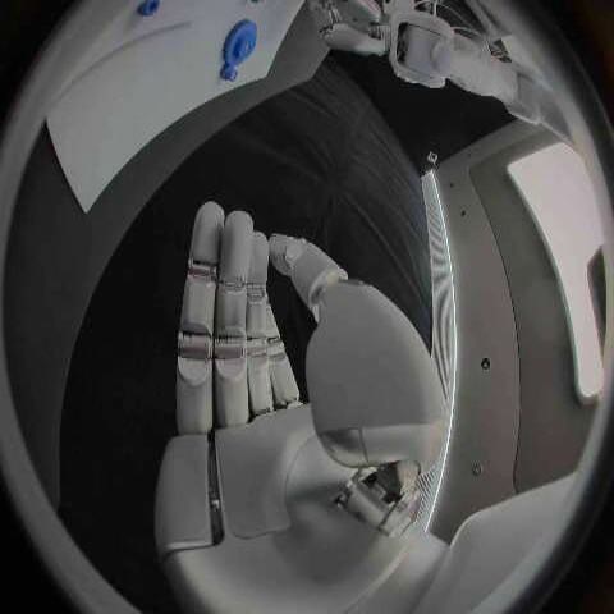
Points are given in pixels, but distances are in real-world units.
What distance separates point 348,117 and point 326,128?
1.277 ft

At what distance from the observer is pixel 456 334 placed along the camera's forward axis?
1312 millimetres

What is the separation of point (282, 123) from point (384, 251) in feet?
2.801

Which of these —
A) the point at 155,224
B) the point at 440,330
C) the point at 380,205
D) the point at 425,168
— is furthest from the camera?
the point at 425,168

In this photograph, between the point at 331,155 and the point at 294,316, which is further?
the point at 331,155

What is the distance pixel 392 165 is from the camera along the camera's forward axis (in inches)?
50.67

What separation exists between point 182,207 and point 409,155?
2.615 m

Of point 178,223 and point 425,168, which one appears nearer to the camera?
point 178,223

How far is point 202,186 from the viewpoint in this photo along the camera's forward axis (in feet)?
1.602

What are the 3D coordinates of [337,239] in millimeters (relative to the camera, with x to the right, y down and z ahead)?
(169, -259, 804)

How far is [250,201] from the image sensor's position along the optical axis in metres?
0.583

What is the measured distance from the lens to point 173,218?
0.430m

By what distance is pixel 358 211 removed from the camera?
92.1cm

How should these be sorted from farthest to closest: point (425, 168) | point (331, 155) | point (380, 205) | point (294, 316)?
point (425, 168)
point (380, 205)
point (331, 155)
point (294, 316)

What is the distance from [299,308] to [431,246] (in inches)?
72.34

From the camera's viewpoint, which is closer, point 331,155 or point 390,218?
point 331,155

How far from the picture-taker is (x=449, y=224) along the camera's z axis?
59.21 inches

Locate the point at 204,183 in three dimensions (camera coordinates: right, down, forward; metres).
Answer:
(-0.342, -0.345, 0.490)

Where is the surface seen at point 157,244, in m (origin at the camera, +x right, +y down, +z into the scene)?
(-0.427, -0.147, 0.396)

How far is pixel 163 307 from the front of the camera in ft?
1.308

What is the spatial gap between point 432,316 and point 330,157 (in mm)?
1489

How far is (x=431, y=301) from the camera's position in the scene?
1482mm

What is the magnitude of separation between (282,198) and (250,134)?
0.290 metres
